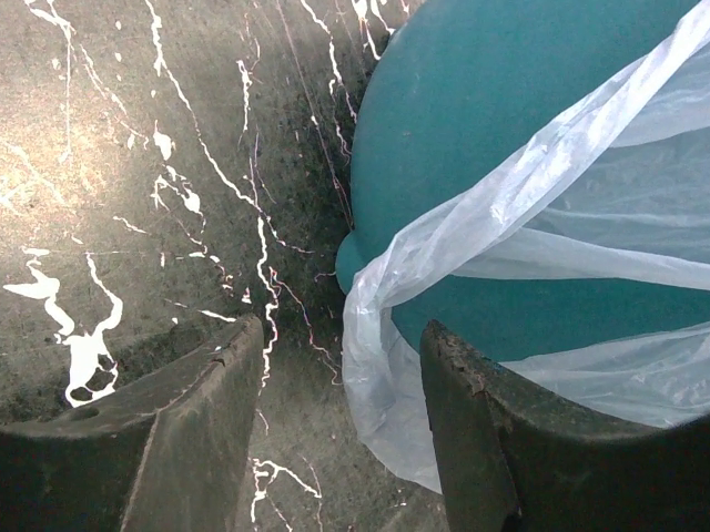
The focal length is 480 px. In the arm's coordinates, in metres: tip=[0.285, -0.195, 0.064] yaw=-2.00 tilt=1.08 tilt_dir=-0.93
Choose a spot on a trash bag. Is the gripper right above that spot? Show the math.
Trash bag: at (661, 191)
Where the gripper would land: (339, 327)
Gap right in the image ~ 0.028 m
Gap up in the image ~ 0.035 m
Image right, in the arm's axes = (cos(yaw), sin(yaw)) = (cos(-2.00), sin(-2.00)) = (-0.416, -0.909)
Image up, in the arm's axes = (-sin(yaw), cos(yaw)) = (0.909, -0.416)
Move = gap right * image right + gap up * image up = 0.028 * (-0.416, -0.909) + 0.035 * (0.909, -0.416) = (0.020, -0.040) m
New position = tip + move = (0.285, -0.195) + (0.020, -0.040) = (0.305, -0.235) m
Length of the move = sqrt(0.020**2 + (-0.040)**2) = 0.045 m
Lined up (within 0.02 m)? 0.045 >= 0.02, so no
